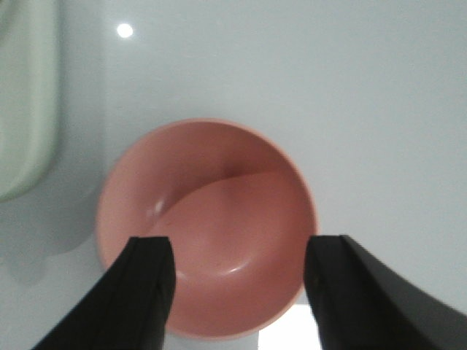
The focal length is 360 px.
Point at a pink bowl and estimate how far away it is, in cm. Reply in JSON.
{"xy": [201, 182], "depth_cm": 24.5}
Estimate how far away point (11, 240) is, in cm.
26.1
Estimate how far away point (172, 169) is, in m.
0.238
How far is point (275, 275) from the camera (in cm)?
22.4
